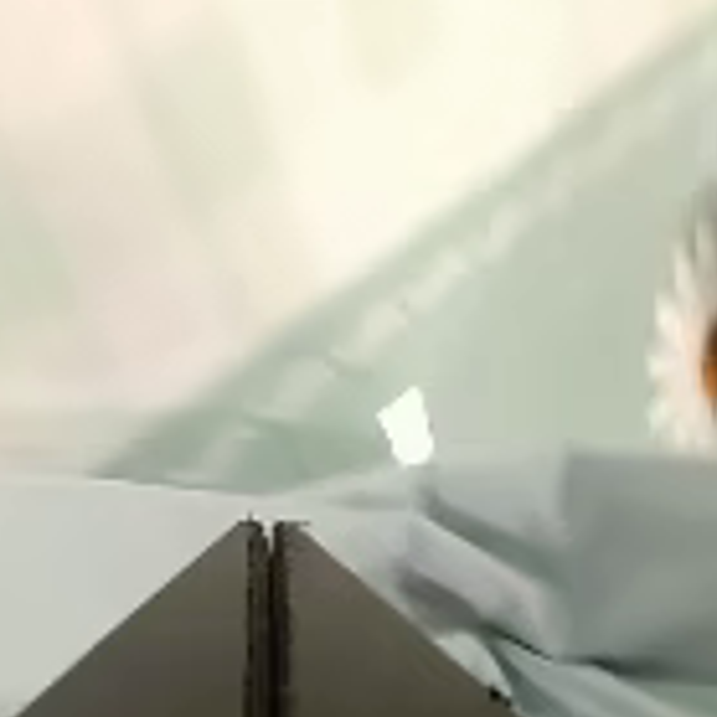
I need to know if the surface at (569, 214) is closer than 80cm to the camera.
Yes.
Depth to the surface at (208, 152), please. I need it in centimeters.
The surface at (208, 152) is at a depth of 32cm.
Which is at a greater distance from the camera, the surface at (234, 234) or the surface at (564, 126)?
Between the surface at (234, 234) and the surface at (564, 126), the one lying at greater depth is the surface at (564, 126).
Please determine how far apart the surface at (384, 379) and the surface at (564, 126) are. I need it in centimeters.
The vector from the surface at (384, 379) to the surface at (564, 126) has a length of 11cm.
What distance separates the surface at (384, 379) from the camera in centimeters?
Measured from the camera, the surface at (384, 379) is 39cm away.
